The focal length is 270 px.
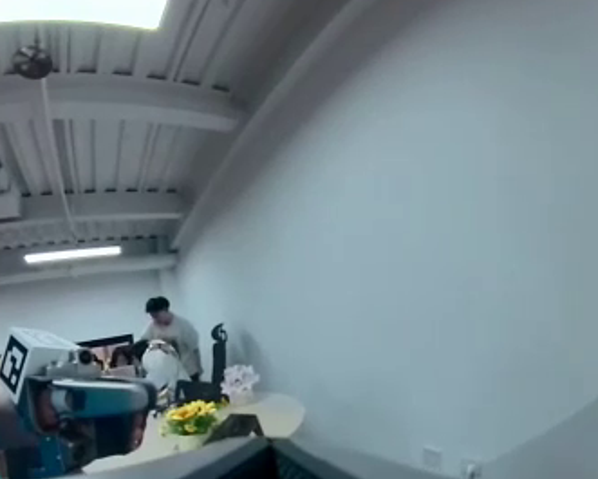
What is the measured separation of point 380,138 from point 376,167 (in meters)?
0.131

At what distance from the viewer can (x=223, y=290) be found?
2488mm

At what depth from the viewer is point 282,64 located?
1.614 metres

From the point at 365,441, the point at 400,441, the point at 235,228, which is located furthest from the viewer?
the point at 235,228

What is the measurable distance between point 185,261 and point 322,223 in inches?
98.68

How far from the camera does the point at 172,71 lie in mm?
1667

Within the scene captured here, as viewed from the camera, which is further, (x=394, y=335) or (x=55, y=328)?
(x=55, y=328)

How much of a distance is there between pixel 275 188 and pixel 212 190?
100.7cm

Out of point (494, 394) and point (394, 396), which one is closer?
point (494, 394)

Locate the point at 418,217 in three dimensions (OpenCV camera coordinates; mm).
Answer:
(473, -98, 1085)

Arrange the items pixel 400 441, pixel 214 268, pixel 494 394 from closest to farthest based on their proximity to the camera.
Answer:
1. pixel 494 394
2. pixel 400 441
3. pixel 214 268

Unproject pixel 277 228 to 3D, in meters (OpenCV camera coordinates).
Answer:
(-0.140, -0.073, 1.811)

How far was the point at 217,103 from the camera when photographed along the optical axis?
190.4 centimetres

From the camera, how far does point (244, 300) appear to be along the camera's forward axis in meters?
2.158

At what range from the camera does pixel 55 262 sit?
9.593ft

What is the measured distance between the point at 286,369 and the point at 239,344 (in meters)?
0.686

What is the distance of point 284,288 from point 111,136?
1.911 meters

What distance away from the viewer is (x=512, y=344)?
0.756 meters

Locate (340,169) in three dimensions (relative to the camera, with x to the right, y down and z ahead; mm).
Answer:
(208, -356, 1413)

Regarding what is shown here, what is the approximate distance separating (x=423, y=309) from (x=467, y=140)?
0.653 meters

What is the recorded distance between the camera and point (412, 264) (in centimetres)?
109.0

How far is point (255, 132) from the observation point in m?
2.009

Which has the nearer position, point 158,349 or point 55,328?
point 158,349
